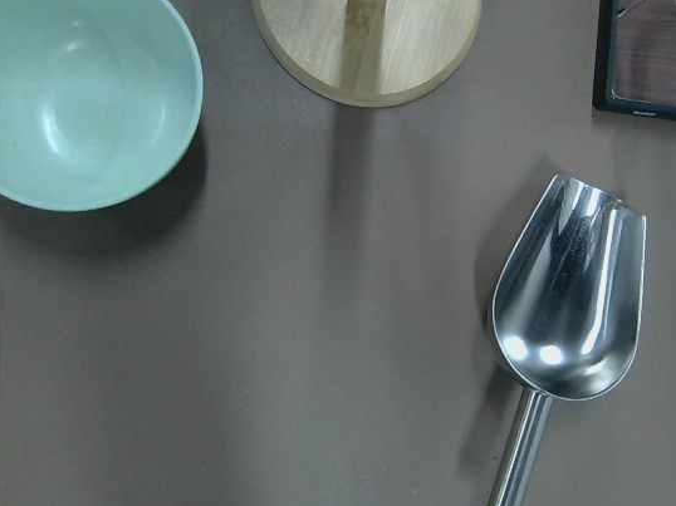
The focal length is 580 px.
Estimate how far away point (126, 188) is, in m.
0.321
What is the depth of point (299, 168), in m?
0.372
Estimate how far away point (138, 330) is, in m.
0.355
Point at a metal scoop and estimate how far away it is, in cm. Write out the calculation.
Pixel: (564, 313)
Edge pixels: (504, 362), (624, 373)
Apparent size = √((624 - 504)² + (373 - 362)²) = 121 px
Physical size ≈ 7.5 cm
Distance = focal length · physical size / apparent size = 580 · 7.5 / 121 = 36.0 cm
